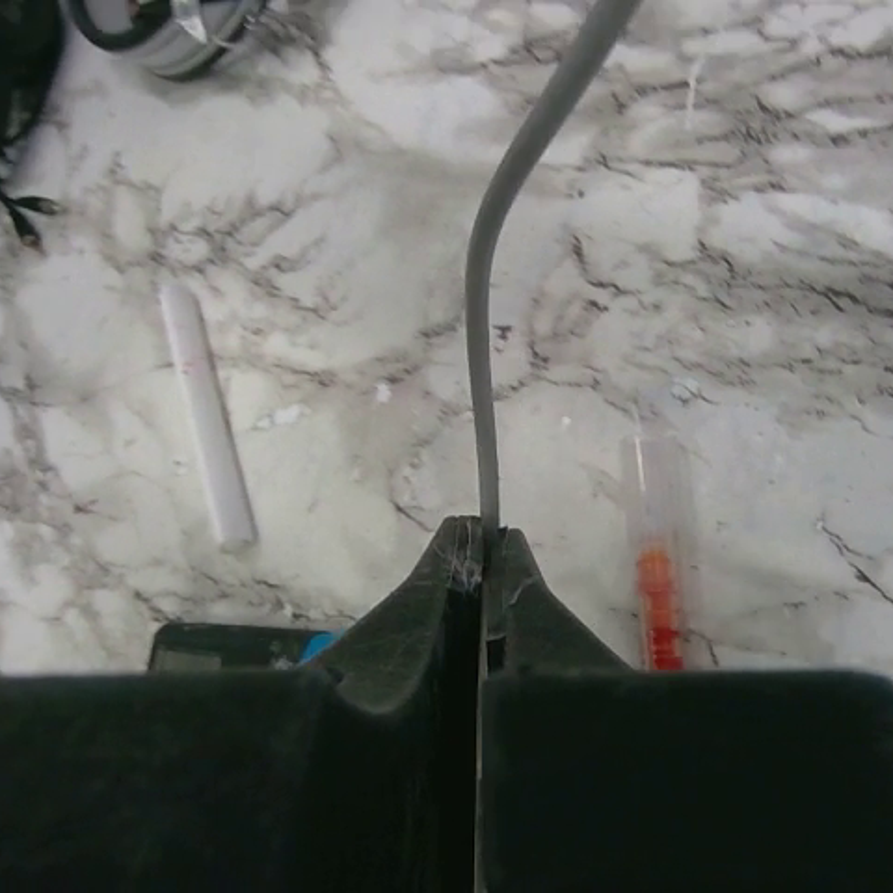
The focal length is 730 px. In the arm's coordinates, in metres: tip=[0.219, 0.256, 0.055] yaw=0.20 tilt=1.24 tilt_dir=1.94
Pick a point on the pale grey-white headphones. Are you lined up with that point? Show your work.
Pale grey-white headphones: at (173, 38)
Going straight down, the gripper lands at: (589, 581)
Error right in the image ≈ -0.171 m
Error up in the image ≈ 0.244 m
Image right, in the arm's axes = (cos(yaw), sin(yaw)) = (cos(0.20), sin(0.20)) = (0.980, 0.199)
Image up, in the arm's axes = (-sin(yaw), cos(yaw)) = (-0.199, 0.980)
Move = error right × image right + error up × image up = -0.171 × (0.980, 0.199) + 0.244 × (-0.199, 0.980) = (-0.216, 0.205) m
New position = tip + move = (0.219, 0.256) + (-0.216, 0.205) = (0.003, 0.461) m
Distance to move = √((-0.216)² + 0.205²) = 0.298 m
Lined up (within 0.02 m)? 0.298 ≥ 0.02, so no
